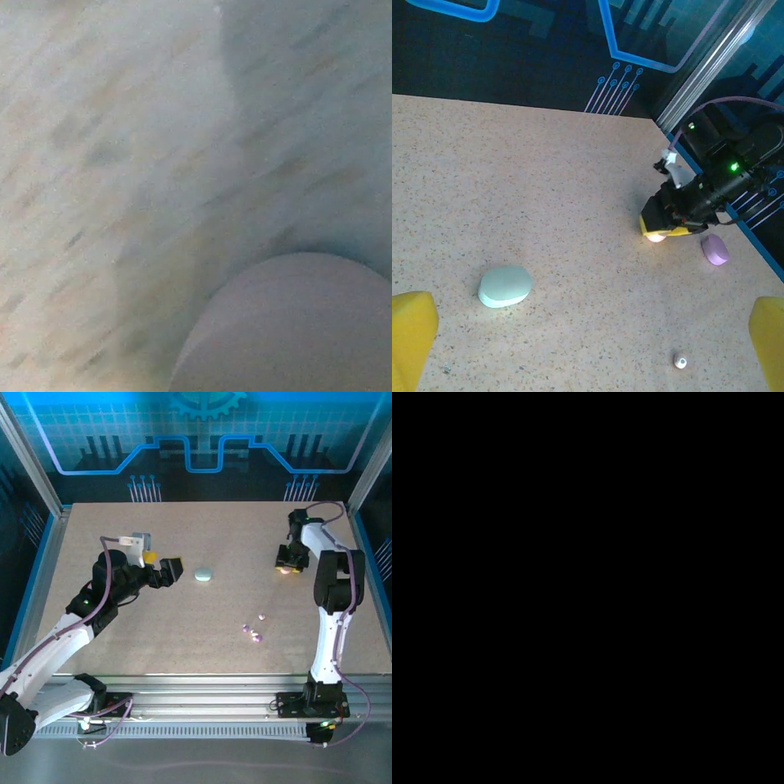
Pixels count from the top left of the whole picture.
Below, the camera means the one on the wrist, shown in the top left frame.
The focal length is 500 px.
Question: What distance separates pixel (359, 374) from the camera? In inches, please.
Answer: 2.4 inches

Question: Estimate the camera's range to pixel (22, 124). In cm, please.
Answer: 8.7 centimetres

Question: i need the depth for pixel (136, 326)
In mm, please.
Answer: 93 millimetres

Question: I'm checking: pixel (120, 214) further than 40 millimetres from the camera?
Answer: yes

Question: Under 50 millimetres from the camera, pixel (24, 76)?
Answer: no

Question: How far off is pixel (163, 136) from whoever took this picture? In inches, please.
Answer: 3.2 inches

